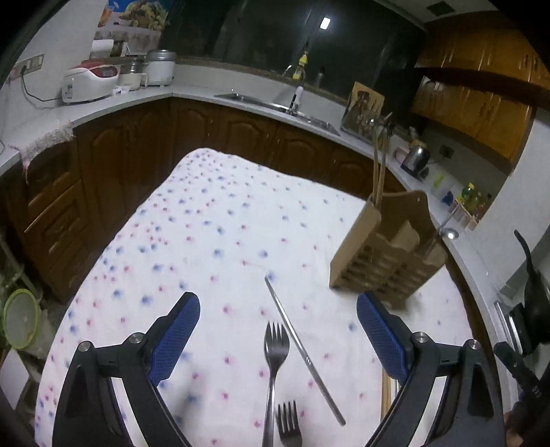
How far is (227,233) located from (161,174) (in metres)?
1.299

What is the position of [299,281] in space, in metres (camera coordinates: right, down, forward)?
(0.033, 0.071, 0.321)

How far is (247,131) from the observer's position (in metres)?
1.144

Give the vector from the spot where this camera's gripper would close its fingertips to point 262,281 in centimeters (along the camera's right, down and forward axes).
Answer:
(-2.3, 3.1, 16.8)

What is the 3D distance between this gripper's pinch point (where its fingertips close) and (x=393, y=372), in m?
0.085

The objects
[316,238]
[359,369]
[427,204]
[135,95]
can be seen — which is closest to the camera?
[359,369]

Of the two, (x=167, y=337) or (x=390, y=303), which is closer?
(x=167, y=337)

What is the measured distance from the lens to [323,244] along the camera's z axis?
15.84 inches

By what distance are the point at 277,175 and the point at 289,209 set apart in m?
0.140

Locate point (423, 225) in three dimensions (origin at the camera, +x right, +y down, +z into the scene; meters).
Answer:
(0.241, -0.017, 0.292)

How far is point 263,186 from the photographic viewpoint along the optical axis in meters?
0.488

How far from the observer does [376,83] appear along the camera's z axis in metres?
1.357

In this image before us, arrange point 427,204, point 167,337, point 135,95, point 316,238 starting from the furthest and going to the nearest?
point 135,95, point 316,238, point 427,204, point 167,337

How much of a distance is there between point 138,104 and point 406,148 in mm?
2036

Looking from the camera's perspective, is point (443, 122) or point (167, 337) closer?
point (167, 337)

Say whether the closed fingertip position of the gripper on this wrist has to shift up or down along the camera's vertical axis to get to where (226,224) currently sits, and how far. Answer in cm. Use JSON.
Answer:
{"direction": "up", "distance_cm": 5.4}

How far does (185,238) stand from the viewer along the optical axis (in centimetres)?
30.5

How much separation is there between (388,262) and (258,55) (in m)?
1.929

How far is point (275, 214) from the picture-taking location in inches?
16.69

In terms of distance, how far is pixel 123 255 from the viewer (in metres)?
0.241

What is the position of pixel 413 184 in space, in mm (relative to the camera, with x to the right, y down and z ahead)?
(778, -297, 1020)

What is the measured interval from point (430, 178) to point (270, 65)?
5.443 feet

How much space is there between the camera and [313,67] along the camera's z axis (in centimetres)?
134.2

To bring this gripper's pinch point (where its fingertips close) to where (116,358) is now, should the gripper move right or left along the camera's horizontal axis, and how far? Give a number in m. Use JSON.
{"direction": "left", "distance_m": 0.059}

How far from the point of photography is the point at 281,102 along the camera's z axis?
146.9 cm

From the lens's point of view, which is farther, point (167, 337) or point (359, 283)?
point (359, 283)

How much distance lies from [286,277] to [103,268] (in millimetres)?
273
